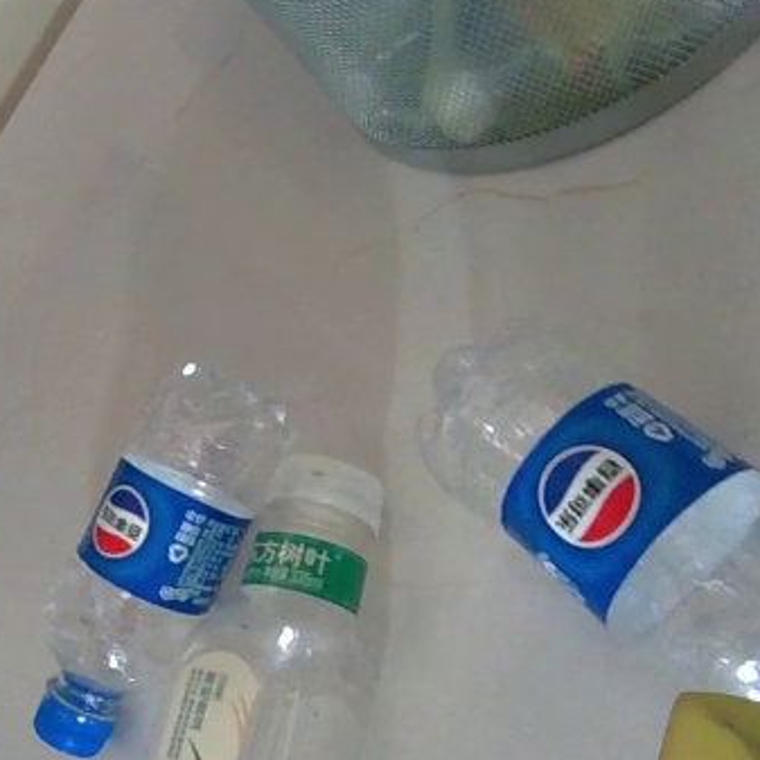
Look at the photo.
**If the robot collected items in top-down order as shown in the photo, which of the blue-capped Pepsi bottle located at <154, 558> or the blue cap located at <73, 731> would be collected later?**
The blue cap.

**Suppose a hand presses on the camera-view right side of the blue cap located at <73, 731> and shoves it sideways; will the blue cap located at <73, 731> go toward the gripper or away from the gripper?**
Away from the gripper.

